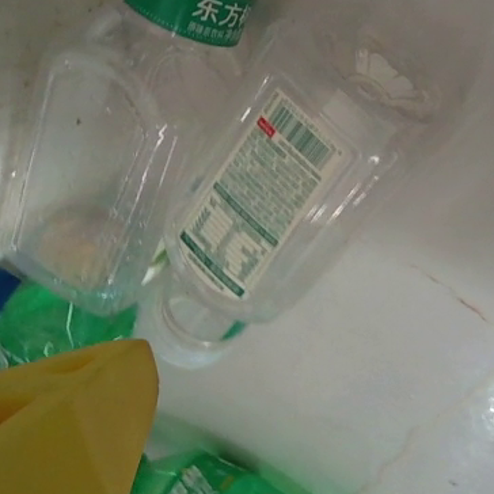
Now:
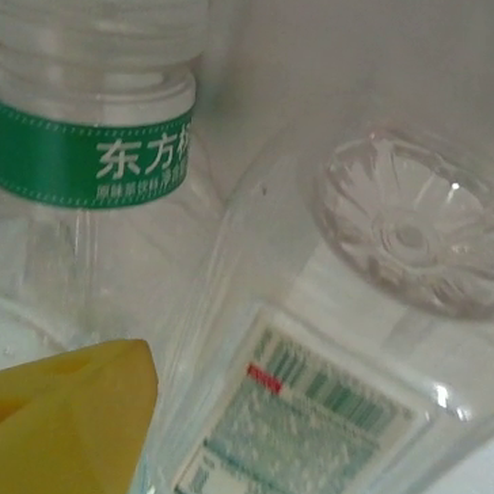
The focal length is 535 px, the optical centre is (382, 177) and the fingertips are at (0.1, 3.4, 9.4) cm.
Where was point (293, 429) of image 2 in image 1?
[274, 166]
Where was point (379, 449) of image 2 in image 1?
[320, 182]
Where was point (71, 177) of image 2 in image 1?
[177, 10]
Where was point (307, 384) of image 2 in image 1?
[289, 131]
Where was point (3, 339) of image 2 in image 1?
[107, 102]
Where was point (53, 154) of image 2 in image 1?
out of view
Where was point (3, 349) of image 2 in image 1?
[105, 109]
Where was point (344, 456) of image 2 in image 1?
[298, 188]
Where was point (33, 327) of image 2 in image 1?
[128, 99]
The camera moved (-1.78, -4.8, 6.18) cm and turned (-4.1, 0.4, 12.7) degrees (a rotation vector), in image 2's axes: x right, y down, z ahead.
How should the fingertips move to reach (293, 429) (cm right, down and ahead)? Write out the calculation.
Same point in image 1: (274, 166)
Lens distortion: small
With the camera's turn undone = (274, 166) rotated by (4.1, -0.4, -12.7) degrees = (266, 152)
Parallax in y = 152 - 429 = -277 px
Pixels from centre = 152 - 177 = -25 px
Depth = (focal length * move down - pixels from centre * move ahead) / parallax = (535 * (-4.8) - (-25) * 6.18) / (-277) = (-2568 - (-154.5)) / (-277) = -2413.5 / (-277) = 8.7 cm
Right of the camera = (x - centre x) * depth / focal length = (293 - 382) * 8.7 / 535 = -1.4 cm
Down from the camera = (y - centre y) * depth / focal length = (429 - 177) * 8.7 / 535 = 4.1 cm
Offset = (right, down, depth) - fingertips = (-1.4, 4.1, 8.7) - (0.1, 3.4, 9.4) = (-1.5, 0.7, -0.7) cm
Between the fingers? yes
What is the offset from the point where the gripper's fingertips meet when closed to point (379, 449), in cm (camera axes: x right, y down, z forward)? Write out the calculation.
Same point in image 1: (320, 182)
Lens distortion: small
With the camera's turn undone = (320, 182) rotated by (4.1, -0.4, -12.7) degrees = (315, 158)
Parallax in y = 158 - 449 = -291 px
Pixels from centre = 158 - 177 = -19 px
Depth = (focal length * move down - pixels from centre * move ahead) / parallax = (535 * (-4.8) - (-19) * 6.18) / (-291) = (-2568 - (-117.42)) / (-291) = -2450.58 / (-291) = 8.4 cm
Right of the camera = (x - centre x) * depth / focal length = (379 - 382) * 8.4 / 535 = 0.0 cm
Down from the camera = (y - centre y) * depth / focal length = (449 - 177) * 8.4 / 535 = 4.3 cm
Offset = (right, down, depth) - fingertips = (0.0, 4.3, 8.4) - (0.1, 3.4, 9.4) = (-0.1, 0.9, -1.0) cm
Between the fingers? yes
